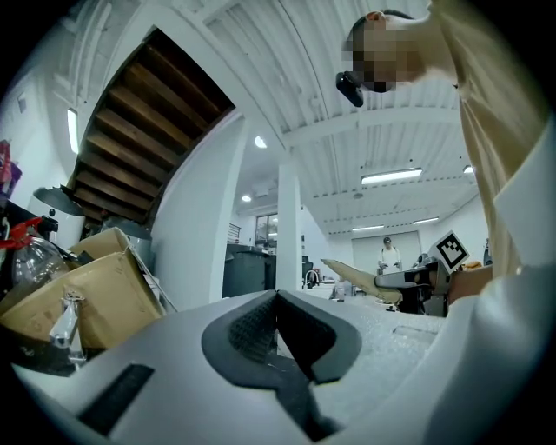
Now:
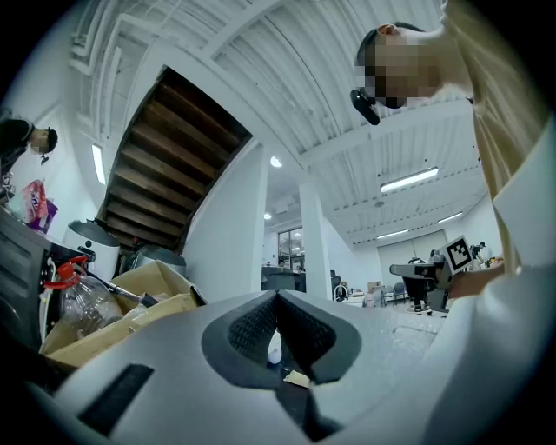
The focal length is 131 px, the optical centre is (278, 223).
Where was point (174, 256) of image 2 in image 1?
[139, 229]
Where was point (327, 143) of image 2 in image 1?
[312, 126]
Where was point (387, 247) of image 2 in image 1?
[361, 240]
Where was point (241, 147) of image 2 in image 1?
[222, 118]
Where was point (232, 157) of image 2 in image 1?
[210, 128]
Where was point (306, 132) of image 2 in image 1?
[292, 111]
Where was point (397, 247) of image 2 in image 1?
[371, 241]
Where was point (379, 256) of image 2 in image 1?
[352, 248]
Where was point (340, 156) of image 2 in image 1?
[324, 142]
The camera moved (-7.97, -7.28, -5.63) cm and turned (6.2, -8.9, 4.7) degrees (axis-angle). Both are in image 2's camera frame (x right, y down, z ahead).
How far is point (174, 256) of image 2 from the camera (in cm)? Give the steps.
Same point in image 1: (139, 229)
Lens distortion: too large to triangulate
Estimated depth ≈ 114.4 cm
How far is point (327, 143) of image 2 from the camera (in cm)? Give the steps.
Same point in image 1: (312, 126)
Lens distortion: too large to triangulate
Estimated depth ≈ 162.8 cm
